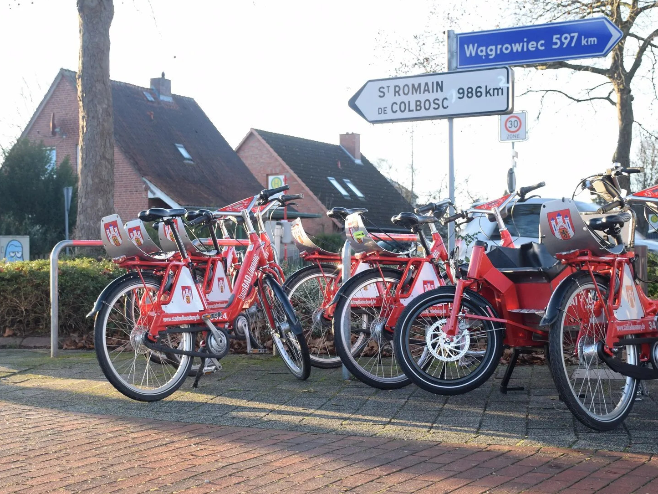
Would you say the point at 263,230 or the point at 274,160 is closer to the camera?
the point at 263,230

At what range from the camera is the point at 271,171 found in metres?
48.1

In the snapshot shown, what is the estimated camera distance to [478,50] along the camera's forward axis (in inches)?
333

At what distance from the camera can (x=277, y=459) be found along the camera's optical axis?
4.59 meters

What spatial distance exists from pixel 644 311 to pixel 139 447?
295cm

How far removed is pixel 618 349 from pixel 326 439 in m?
1.77

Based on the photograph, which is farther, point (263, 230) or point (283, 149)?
point (283, 149)

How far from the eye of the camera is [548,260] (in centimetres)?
610

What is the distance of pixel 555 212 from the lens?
17.2 ft

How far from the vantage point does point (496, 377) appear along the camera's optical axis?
7.11m

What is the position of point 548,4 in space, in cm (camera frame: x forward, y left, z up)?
(1821, -426, 470)

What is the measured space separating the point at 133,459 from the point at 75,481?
17.2 inches

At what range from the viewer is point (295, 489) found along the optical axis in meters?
4.04

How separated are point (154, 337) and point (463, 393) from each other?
207 centimetres

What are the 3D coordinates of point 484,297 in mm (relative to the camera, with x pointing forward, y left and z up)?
(5793, -965, -316)

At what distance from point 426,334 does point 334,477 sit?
1643mm

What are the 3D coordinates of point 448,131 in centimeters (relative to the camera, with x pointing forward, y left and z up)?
(803, -103, 99)

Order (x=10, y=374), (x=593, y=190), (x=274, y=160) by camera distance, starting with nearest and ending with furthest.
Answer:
(x=593, y=190) → (x=10, y=374) → (x=274, y=160)

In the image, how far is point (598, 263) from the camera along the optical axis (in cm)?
531

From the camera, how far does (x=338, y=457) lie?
4605mm

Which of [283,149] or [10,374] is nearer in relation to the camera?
[10,374]

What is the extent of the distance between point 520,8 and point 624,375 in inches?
563

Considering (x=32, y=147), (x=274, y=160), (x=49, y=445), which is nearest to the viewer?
(x=49, y=445)
